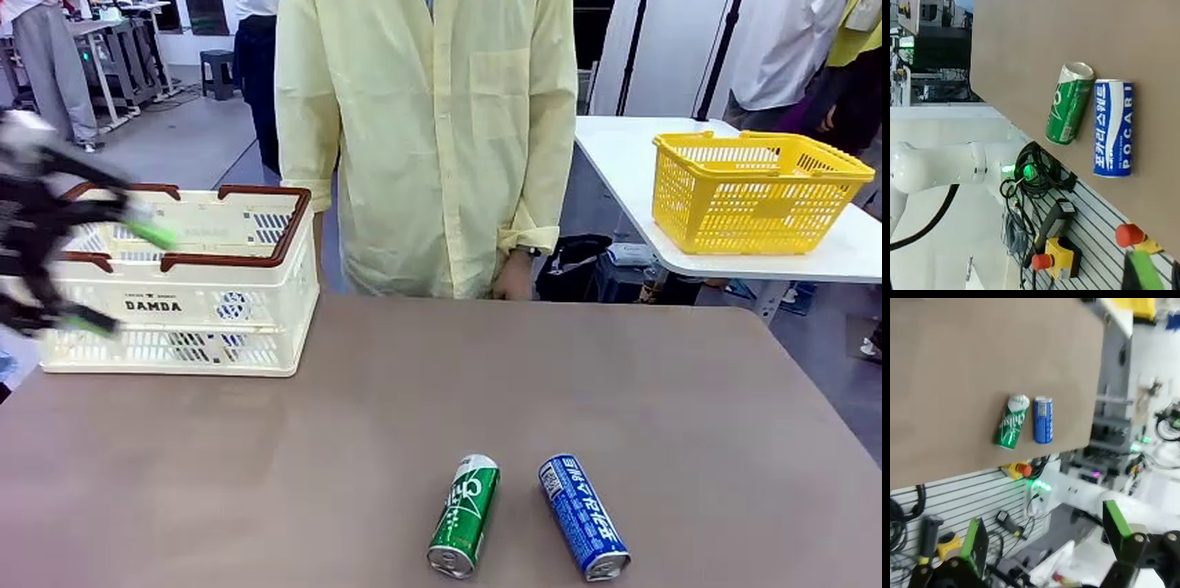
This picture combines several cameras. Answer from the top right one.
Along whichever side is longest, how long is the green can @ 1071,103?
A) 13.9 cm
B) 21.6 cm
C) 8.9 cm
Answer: A) 13.9 cm
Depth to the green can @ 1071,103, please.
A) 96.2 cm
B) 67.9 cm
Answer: B) 67.9 cm
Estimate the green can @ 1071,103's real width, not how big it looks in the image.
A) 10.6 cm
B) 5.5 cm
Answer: B) 5.5 cm
